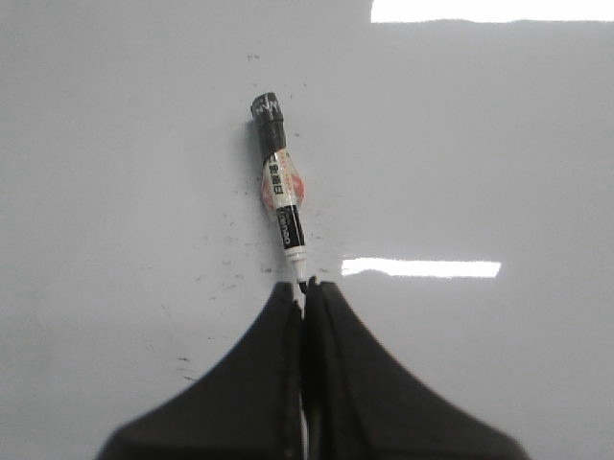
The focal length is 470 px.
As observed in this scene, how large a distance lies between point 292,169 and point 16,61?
0.23m

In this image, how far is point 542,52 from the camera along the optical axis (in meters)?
0.36

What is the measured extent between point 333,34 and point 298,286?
0.627ft

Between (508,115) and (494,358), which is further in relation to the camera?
(508,115)

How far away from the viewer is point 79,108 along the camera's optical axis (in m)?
0.35

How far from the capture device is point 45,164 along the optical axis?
13.55 inches

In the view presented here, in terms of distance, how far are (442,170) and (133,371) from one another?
256mm

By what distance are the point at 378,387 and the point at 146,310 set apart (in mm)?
284

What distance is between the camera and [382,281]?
330mm

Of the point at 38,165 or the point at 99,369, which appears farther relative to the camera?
the point at 38,165

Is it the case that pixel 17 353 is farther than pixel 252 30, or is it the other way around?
pixel 252 30

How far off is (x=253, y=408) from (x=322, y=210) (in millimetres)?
277

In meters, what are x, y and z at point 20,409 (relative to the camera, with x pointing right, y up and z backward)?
(-0.190, -0.133, -0.312)

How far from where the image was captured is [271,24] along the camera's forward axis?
0.36 m

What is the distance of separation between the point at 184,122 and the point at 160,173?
4.2 centimetres

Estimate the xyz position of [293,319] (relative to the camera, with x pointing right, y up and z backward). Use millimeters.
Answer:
(-3, -25, -107)

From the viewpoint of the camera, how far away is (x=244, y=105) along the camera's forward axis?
1.153ft

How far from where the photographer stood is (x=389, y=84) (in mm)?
354

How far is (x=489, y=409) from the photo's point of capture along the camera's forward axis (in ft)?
1.03

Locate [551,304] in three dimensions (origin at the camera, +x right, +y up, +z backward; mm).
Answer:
(167, -66, -326)

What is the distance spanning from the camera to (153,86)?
354 millimetres
